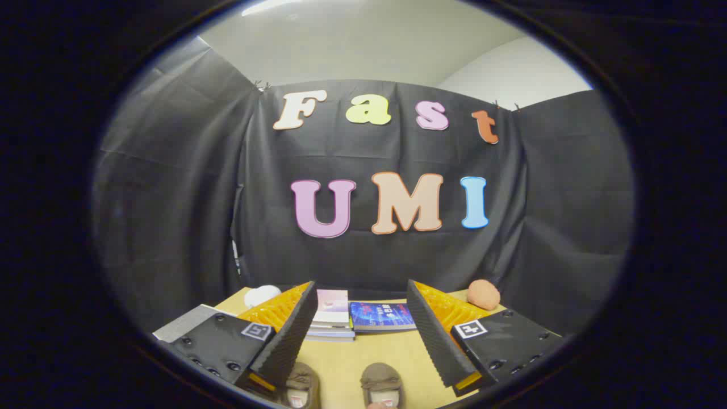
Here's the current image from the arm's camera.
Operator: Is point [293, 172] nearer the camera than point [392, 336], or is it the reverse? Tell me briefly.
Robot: Point [392, 336] is closer to the camera.
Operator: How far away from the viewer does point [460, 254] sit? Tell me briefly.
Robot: Depth: 85.8 cm.
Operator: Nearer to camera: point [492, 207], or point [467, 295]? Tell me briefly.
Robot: Point [467, 295], I think.
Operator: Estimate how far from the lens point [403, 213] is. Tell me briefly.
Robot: 84.7 cm from the camera.
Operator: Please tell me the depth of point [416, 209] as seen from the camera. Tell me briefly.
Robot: The camera is 85.1 cm from point [416, 209].
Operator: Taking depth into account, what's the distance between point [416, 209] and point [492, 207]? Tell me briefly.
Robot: I'd say 46.1 cm.
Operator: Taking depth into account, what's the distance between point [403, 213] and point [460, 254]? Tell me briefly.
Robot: I'd say 39.2 cm.
